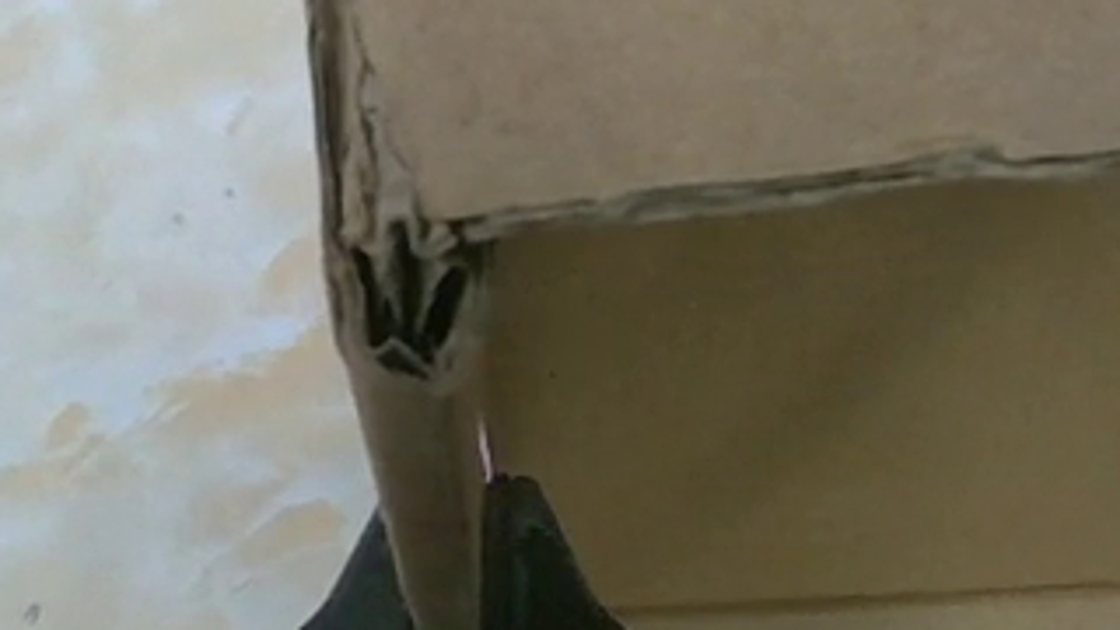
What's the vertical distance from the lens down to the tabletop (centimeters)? 19.6 cm
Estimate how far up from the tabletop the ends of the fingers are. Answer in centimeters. 5.0 cm
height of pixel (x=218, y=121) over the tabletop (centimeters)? 0.0 cm
